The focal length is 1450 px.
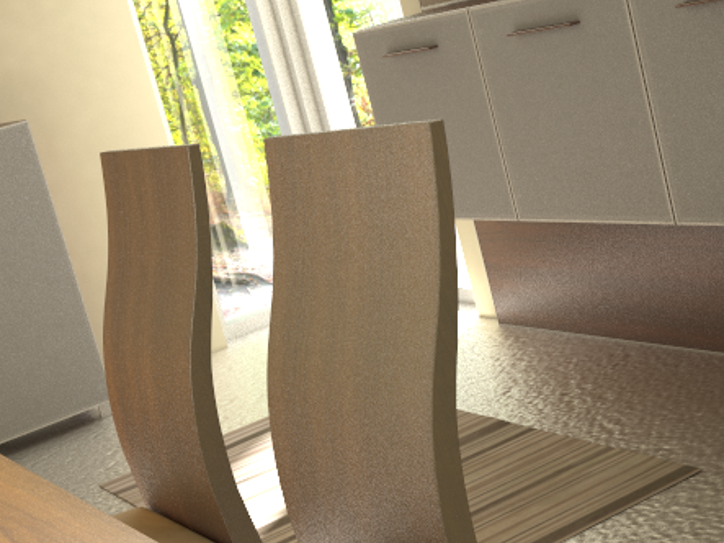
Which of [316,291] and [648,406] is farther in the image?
[648,406]

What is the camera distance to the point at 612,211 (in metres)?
3.46

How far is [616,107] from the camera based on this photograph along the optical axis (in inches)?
131

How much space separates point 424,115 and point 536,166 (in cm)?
50

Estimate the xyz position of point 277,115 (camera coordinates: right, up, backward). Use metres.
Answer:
(-0.33, 0.60, -5.62)

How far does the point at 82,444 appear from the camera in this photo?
462 cm

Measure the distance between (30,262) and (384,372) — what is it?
3363 mm

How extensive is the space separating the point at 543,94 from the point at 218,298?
2.27 meters

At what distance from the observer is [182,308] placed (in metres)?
1.98

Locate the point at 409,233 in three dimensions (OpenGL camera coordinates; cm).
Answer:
(5, 4, -150)

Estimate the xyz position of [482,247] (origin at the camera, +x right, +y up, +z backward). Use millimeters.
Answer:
(389, 76, -4655)

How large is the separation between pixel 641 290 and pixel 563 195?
1.82 feet

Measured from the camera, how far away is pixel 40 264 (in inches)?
186

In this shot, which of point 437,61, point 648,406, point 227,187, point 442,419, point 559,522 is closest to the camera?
point 442,419

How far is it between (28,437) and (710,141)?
2.72m

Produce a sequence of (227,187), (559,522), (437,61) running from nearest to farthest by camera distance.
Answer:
(559,522)
(437,61)
(227,187)

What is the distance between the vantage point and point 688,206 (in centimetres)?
322

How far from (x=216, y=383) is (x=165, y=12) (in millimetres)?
1427

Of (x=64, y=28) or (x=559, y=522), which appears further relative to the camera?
(x=64, y=28)

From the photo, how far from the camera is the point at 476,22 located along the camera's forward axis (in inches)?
145

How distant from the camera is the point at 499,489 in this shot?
10.7 ft

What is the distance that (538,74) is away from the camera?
3.54 meters
